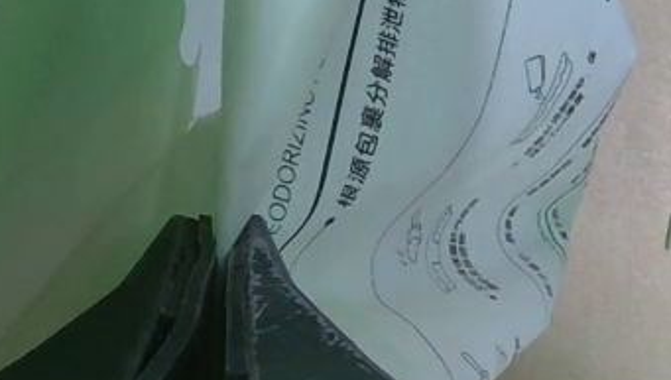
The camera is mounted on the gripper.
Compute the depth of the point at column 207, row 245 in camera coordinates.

Roughly 4.9 inches.

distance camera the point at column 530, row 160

Roughly 8.4 inches.

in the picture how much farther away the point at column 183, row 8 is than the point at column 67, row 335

Roughly 2.2 inches.

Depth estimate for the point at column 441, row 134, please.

Roughly 7.3 inches.

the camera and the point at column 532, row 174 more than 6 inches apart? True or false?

True.

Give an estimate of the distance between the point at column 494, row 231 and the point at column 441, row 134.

Roughly 1.6 inches.

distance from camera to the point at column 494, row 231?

Roughly 8.5 inches.

